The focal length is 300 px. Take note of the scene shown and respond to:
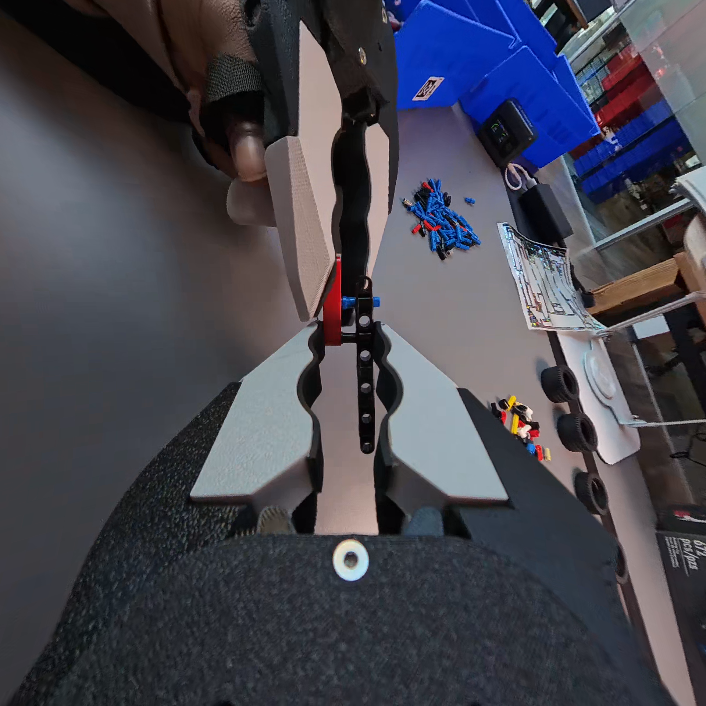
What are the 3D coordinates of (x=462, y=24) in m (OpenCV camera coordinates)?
(0.102, -0.308, 0.278)

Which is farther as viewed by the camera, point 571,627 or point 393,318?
point 393,318

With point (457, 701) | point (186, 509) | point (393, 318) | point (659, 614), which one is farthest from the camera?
point (659, 614)

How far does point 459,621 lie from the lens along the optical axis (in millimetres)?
43

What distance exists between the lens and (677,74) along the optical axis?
3106mm

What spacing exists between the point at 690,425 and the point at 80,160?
16.137 feet

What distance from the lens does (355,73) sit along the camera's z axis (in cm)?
13.1

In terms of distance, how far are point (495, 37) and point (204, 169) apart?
1.249 ft

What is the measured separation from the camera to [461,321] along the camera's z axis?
30.6 cm

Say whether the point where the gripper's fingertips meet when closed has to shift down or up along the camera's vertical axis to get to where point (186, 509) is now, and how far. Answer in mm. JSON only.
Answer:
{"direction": "down", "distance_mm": 46}

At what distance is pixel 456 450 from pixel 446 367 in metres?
0.207

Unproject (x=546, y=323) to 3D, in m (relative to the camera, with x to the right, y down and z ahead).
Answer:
(0.265, -0.040, 0.405)

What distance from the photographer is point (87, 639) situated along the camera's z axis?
44 mm

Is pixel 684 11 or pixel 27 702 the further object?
pixel 684 11

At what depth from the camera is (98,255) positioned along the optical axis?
150 millimetres

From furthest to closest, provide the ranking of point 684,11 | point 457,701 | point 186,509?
point 684,11 → point 186,509 → point 457,701

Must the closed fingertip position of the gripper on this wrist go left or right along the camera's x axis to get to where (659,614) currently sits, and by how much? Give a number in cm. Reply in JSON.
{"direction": "right", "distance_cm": 35.3}

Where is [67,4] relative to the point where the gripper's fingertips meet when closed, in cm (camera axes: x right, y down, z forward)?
(-15.5, -17.4, 0.8)

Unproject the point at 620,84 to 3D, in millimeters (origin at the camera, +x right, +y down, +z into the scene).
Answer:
(3272, -3281, 3618)

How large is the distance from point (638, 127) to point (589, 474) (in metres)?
5.278

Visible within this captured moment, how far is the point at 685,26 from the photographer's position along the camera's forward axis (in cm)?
306.0

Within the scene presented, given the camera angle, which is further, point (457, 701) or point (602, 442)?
point (602, 442)

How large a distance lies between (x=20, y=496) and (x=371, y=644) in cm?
14.8

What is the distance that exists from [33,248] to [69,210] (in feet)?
0.090

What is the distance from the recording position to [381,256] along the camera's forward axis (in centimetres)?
26.8

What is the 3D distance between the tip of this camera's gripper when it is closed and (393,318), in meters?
0.106

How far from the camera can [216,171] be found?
202mm
